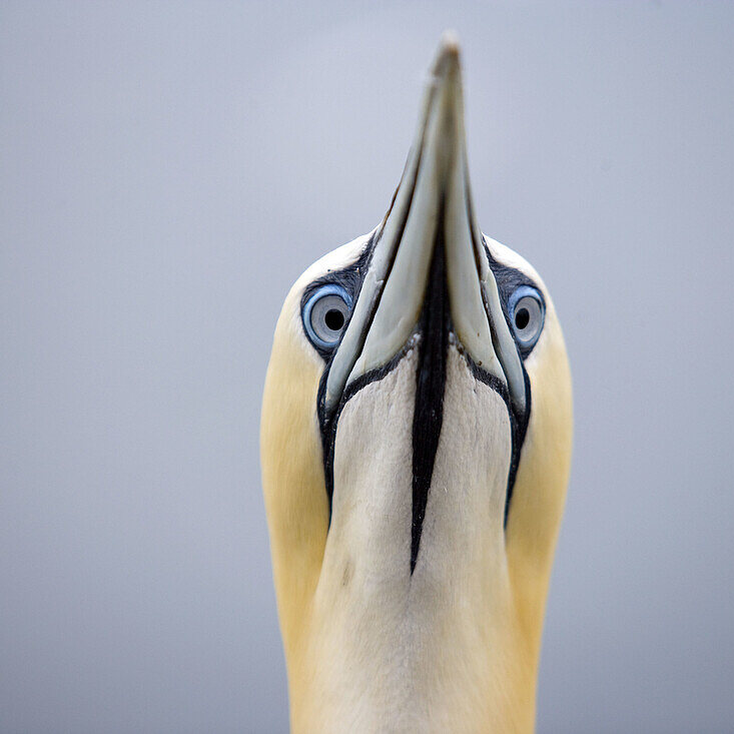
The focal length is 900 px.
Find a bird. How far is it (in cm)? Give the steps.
Location: (416, 457)
Edges: (405, 726), (449, 32)
Size in pixels = sqrt((449 - 405)^2 + (726 - 32)^2) = 695 px
Physical size: about 16.5 cm
Distance = focal length * physical size / size in pixels = 900 * 16.5 / 695 = 21.4 cm
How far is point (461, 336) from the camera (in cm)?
20.4
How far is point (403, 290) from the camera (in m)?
0.203
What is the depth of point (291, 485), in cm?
23.2
